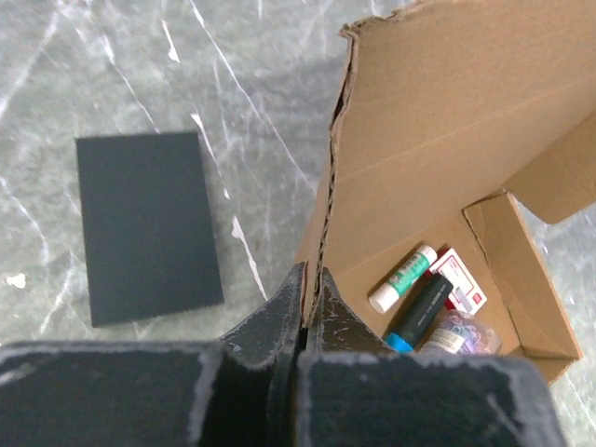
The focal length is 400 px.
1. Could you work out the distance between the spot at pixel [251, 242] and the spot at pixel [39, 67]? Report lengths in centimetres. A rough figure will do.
25
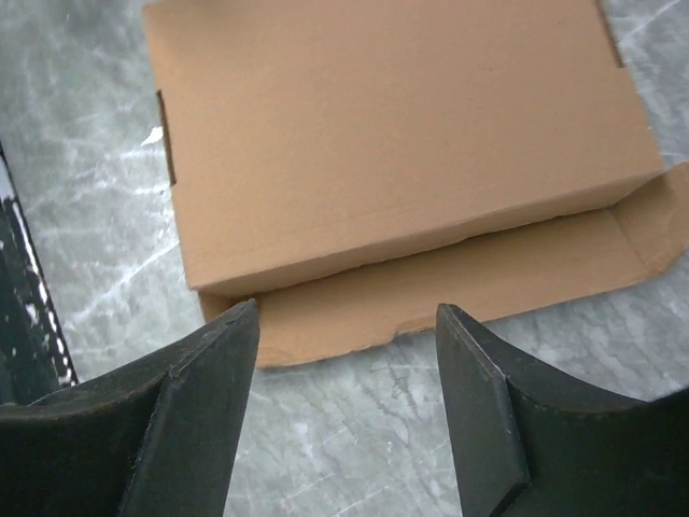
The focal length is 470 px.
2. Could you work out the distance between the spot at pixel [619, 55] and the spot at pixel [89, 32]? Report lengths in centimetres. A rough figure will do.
37
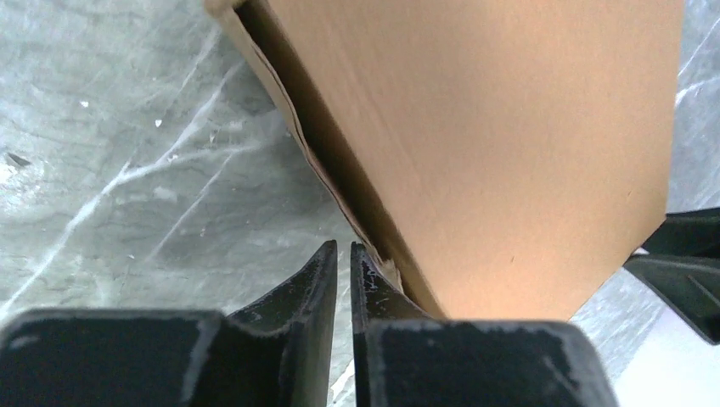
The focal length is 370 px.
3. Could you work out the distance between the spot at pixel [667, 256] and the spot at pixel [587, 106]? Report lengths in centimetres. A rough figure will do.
15
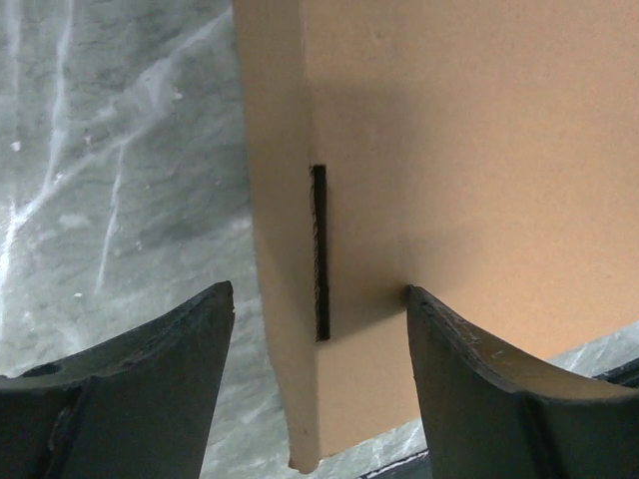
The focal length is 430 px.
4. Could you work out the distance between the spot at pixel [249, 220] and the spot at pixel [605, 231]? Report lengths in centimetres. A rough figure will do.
15
